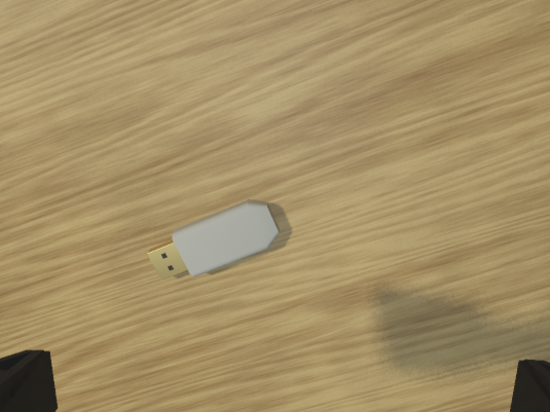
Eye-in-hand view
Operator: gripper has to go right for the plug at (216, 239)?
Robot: No
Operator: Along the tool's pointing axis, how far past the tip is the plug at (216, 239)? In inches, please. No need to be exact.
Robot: 4 in more.
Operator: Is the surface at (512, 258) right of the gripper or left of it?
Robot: Going by the photo, right.
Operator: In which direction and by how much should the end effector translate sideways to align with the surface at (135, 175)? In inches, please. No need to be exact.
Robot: That's 2 in to the left.
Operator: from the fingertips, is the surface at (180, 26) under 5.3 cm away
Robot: No
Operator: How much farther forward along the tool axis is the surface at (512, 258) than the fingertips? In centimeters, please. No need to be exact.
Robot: Still 10 cm.
